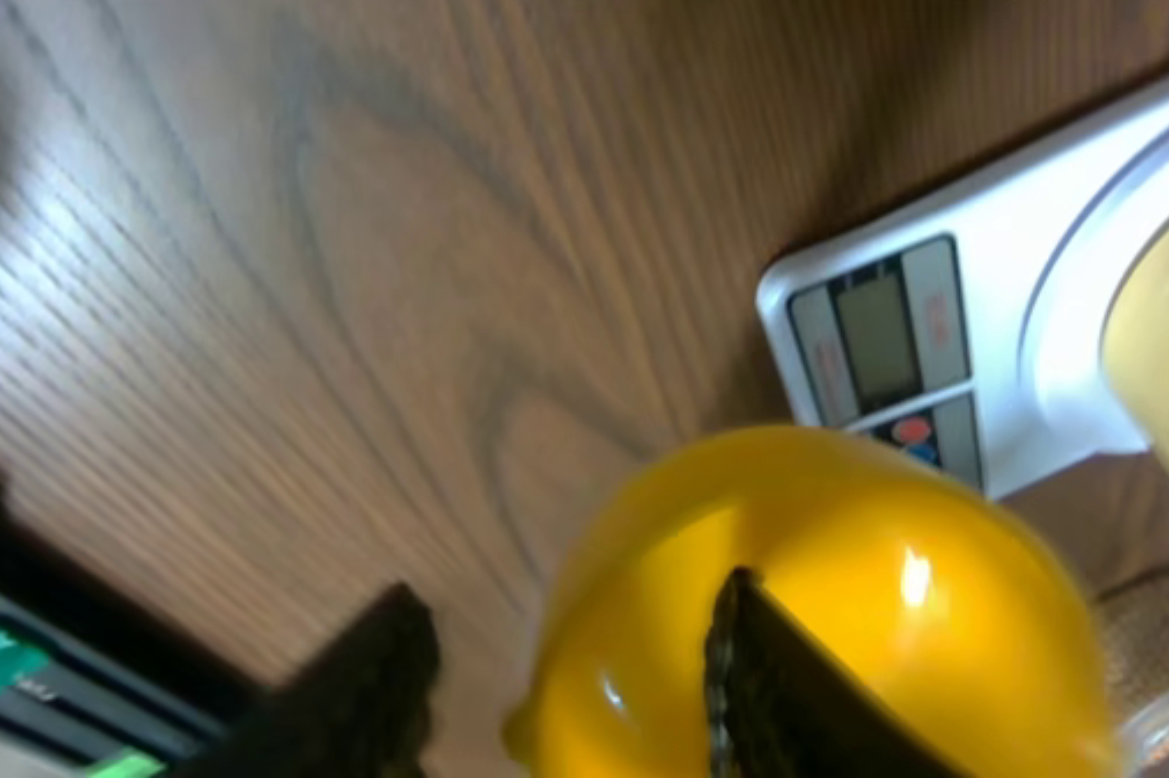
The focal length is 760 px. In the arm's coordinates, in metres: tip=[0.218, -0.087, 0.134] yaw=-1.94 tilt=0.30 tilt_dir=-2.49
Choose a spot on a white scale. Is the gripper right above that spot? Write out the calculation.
White scale: pixel (934, 316)
Spot straight below the gripper: (565, 628)
Gap right in the image: about 0.155 m
Gap up in the image: about -0.047 m (measured parallel to the ground, though from here the point appears above the landing spot)
Image right, in the arm's axes = (cos(yaw), sin(yaw)) = (cos(-1.94), sin(-1.94)) = (-0.361, -0.933)
Image up, in the arm's axes = (-sin(yaw), cos(yaw)) = (0.933, -0.361)
Move = gap right * image right + gap up * image up = 0.155 * (-0.361, -0.933) + (-0.047) * (0.933, -0.361) = (-0.100, -0.128) m
Goal = tip + move = (0.218, -0.087) + (-0.100, -0.128) = (0.118, -0.215) m
Distance to move = sqrt((-0.100)^2 + (-0.128)^2) = 0.162 m
Lined up (within 0.02 m)? 0.162 >= 0.02, so no
